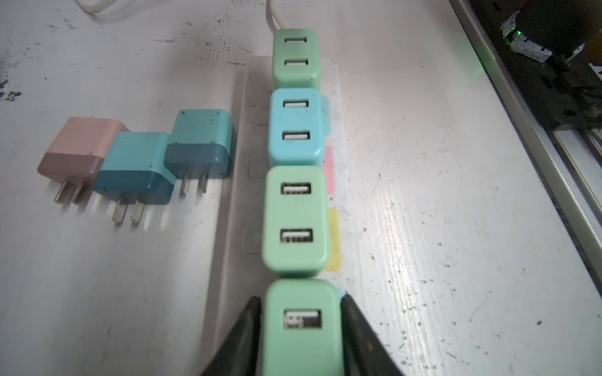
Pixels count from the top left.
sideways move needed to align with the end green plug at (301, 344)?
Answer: 0.1 cm right.
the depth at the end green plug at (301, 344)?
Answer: ~6.6 cm.
